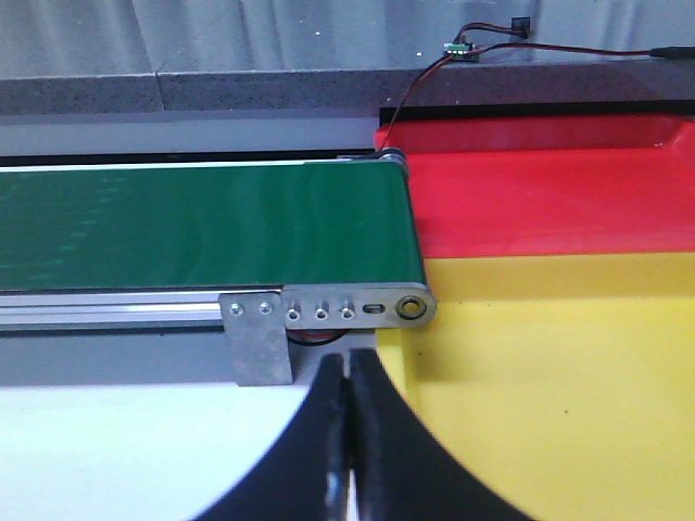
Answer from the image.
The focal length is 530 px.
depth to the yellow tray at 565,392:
301 millimetres.
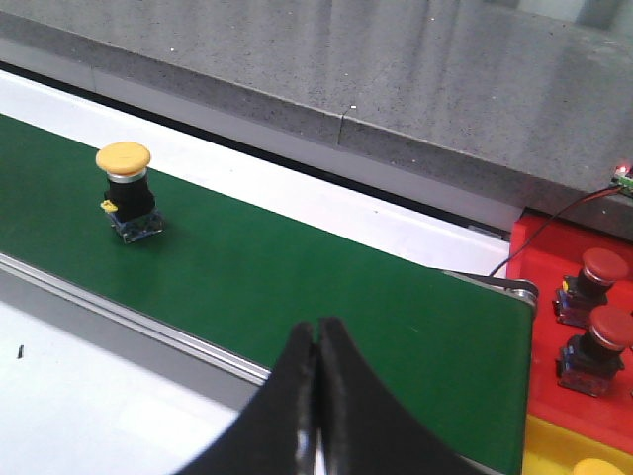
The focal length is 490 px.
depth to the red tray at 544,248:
542 millimetres.
